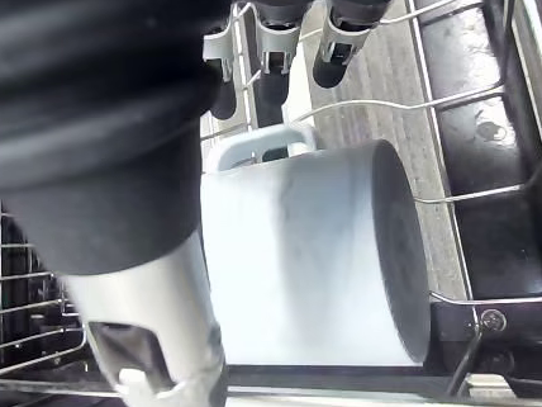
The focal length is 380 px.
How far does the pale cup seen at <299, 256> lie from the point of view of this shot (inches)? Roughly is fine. Relative to the camera, the pale cup seen at <299, 256> sits at a depth of 5 in.
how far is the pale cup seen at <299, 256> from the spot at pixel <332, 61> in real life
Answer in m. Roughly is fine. The straight-line distance between the spot at pixel <332, 61> and the pale cup seen at <299, 256> is 0.09 m.
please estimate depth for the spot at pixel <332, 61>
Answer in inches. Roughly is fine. The spot at pixel <332, 61> sits 7 in from the camera.
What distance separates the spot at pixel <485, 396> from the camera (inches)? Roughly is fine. Relative to the camera, the spot at pixel <485, 396> sits at a depth of 4 in.
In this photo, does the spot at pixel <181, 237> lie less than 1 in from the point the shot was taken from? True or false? False
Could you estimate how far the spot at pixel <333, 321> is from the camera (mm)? In camera coordinates, the spot at pixel <333, 321> has a depth of 135 mm.
